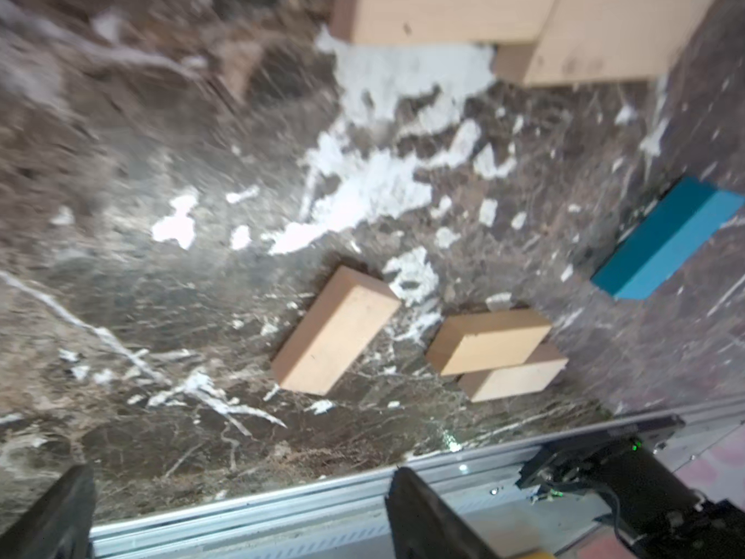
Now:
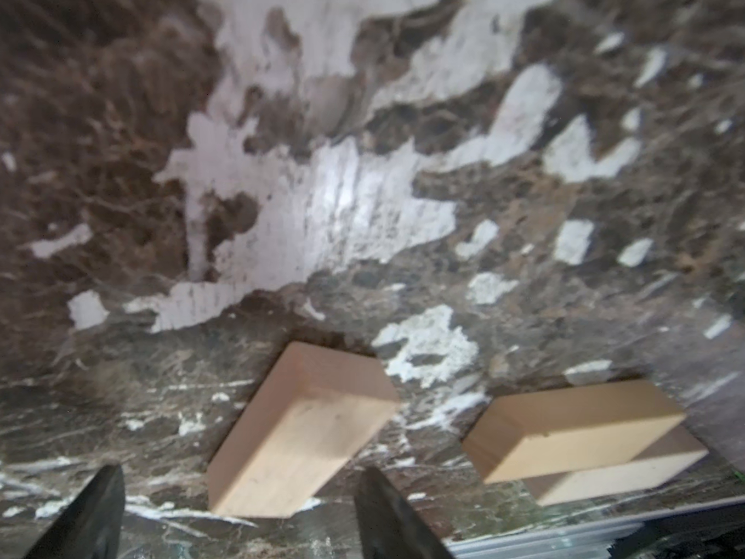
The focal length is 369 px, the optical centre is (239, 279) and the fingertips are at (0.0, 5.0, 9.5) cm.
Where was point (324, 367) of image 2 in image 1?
[360, 279]
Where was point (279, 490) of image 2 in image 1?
[323, 368]
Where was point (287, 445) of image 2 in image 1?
[336, 328]
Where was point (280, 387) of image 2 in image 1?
[335, 292]
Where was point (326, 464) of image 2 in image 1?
[355, 348]
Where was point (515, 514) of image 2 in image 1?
[456, 428]
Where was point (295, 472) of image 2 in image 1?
[335, 353]
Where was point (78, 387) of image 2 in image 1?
[216, 292]
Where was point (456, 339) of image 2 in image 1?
[427, 271]
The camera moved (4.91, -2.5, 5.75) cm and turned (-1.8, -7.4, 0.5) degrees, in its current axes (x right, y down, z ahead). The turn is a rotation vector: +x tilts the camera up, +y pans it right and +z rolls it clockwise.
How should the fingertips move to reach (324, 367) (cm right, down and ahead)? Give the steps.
Same point in image 1: (360, 279)
Lens distortion: small
Corrected for the turn = (360, 279) rotated by (1.8, 7.4, -0.5) degrees = (415, 266)
Shift in y = 266 − 367 = -101 px
Pixels from centre = 266 − 279 = -13 px
Depth = (focal length × move down − pixels from centre × move ahead) / shift = (369 × (-2.5) − (-13) × 5.75) / (-101) = (-922.5 − (-74.75)) / (-101) = -847.75 / (-101) = 8.4 cm
Right of the camera = (x − centre x) × depth / focal length = (324 − 239) × 8.4 / 369 = 1.9 cm
Down from the camera = (y − centre y) × depth / focal length = (367 − 279) × 8.4 / 369 = 2.0 cm
From the fingertips = (right, down, depth) − fingertips = (1.9, 2.0, 8.4) − (0.0, 5.0, 9.5) = (1.9, -3.0, -1.1) cm
Between the fingers? no
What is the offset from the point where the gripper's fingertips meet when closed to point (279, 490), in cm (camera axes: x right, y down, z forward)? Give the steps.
Same point in image 1: (323, 368)
Lens distortion: small
Corrected for the turn = (323, 368) rotated by (1.8, 7.4, -0.5) degrees = (375, 358)
Shift in y = 358 − 490 = -132 px
Pixels from centre = 358 − 279 = 79 px
Depth = (focal length × move down − pixels from centre × move ahead) / shift = (369 × (-2.5) − 79 × 5.75) / (-132) = (-922.5 − 454.25) / (-132) = -1376.75 / (-132) = 10.4 cm
Right of the camera ≈ 1.1 cm
Down from the camera ≈ 5.5 cm
From the fingertips = (right, down, depth) − fingertips = (1.1, 5.5, 10.4) − (0.0, 5.0, 9.5) = (1.1, 0.5, 0.9) cm
Between the fingers? maybe
